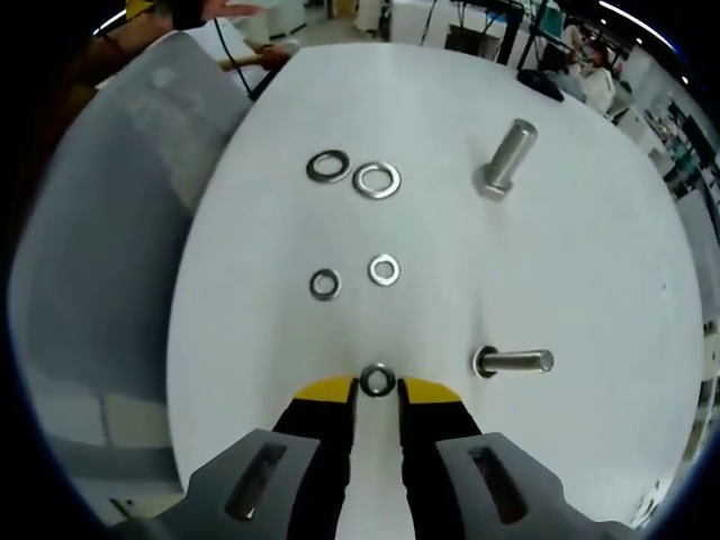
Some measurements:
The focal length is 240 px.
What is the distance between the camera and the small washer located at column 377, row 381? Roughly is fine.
I'd say 12 centimetres.
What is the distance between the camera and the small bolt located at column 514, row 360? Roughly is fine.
I'd say 9 centimetres.
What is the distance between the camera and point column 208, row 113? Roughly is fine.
I'd say 17 centimetres.
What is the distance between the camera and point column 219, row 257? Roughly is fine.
I'd say 14 centimetres.
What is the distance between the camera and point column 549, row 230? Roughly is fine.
I'd say 15 centimetres.
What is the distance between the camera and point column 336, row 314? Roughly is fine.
I'd say 13 centimetres.
